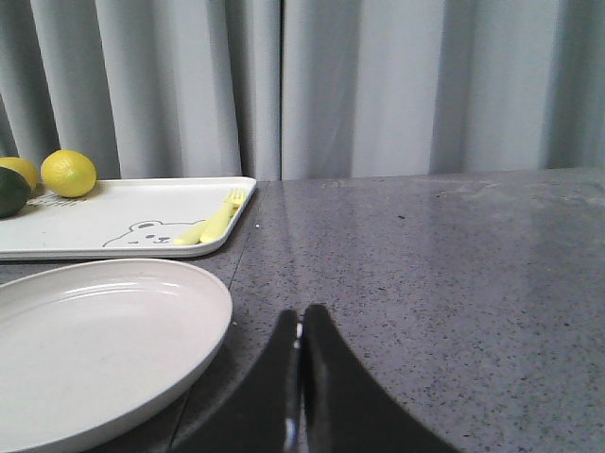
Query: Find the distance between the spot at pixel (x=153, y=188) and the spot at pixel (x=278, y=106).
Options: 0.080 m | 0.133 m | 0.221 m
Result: 0.221 m
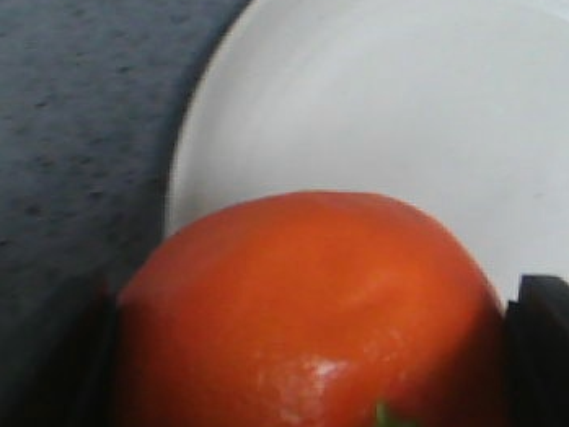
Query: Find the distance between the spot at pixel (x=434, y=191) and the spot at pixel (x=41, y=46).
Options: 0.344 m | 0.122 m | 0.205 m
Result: 0.122 m
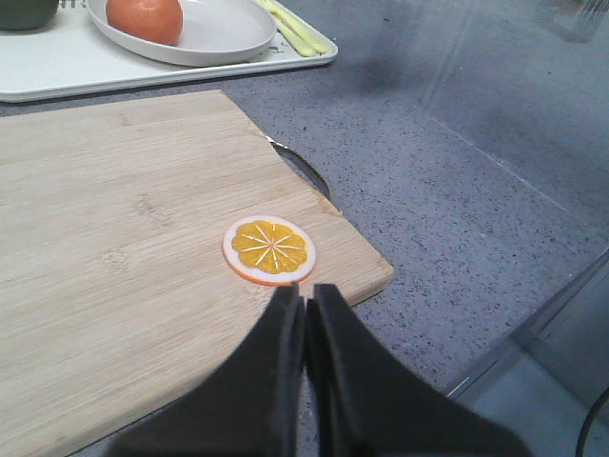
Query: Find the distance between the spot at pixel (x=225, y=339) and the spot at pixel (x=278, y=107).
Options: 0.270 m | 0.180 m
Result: 0.270 m
